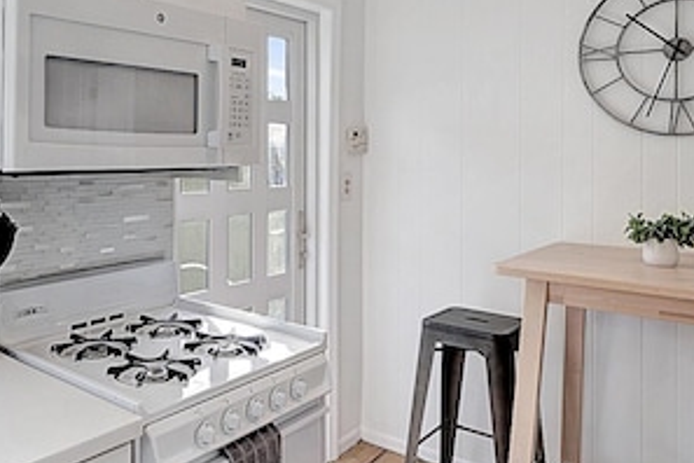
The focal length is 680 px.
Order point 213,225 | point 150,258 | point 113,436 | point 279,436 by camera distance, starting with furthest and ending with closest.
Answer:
point 213,225, point 150,258, point 279,436, point 113,436

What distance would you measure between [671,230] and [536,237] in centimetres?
60

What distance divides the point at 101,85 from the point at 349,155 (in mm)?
1788

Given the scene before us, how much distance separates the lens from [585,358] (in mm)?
2875

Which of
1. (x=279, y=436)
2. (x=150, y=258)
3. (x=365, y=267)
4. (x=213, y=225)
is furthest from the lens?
(x=365, y=267)

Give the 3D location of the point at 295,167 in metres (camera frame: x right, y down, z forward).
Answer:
(-0.24, -0.29, 3.04)

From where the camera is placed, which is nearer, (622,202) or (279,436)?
(279,436)

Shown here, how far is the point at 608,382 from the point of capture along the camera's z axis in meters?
2.86

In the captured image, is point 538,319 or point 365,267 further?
point 365,267

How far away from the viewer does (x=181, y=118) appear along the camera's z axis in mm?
1669

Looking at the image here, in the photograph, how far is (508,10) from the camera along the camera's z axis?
9.50 feet

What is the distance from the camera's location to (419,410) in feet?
8.93

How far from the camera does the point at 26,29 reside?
1263 mm

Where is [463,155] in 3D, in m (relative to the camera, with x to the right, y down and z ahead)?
(0.48, -0.34, 3.05)

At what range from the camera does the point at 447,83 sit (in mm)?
3048

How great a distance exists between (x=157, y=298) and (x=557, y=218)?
5.35ft

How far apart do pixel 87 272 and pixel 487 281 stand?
1.77 m

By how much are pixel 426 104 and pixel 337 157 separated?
1.51 ft

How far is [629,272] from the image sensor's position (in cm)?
225

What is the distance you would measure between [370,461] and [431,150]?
4.62 feet

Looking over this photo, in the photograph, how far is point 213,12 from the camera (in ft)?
5.82

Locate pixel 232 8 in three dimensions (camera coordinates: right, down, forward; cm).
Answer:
(-33, -64, 185)

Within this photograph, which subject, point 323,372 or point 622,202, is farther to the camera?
point 622,202
